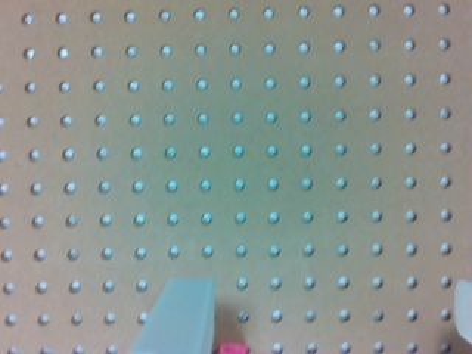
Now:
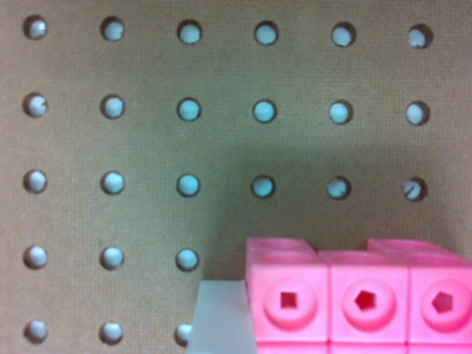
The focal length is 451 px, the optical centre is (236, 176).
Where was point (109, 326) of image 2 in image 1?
out of view
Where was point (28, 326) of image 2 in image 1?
out of view
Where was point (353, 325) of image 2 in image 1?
out of view
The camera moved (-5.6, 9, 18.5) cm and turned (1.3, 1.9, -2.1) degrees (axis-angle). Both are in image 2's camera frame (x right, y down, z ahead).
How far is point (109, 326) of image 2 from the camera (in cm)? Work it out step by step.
Same point in image 1: out of view, so can't triangulate
Estimated depth ≈ 15.0 cm
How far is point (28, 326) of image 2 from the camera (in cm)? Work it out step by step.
Same point in image 1: out of view, so can't triangulate
Estimated depth ≈ 14.9 cm
